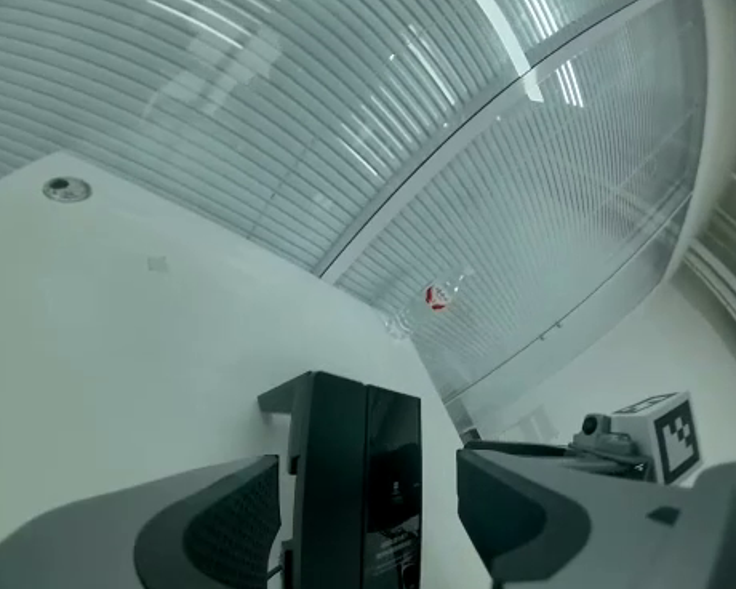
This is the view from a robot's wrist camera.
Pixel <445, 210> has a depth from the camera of 0.541 m.
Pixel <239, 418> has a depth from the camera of 0.181 m.
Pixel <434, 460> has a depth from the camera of 0.325 m.
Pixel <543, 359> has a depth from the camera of 1.401 m.
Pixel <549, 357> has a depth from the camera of 1.422 m.
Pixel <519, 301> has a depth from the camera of 0.871 m.
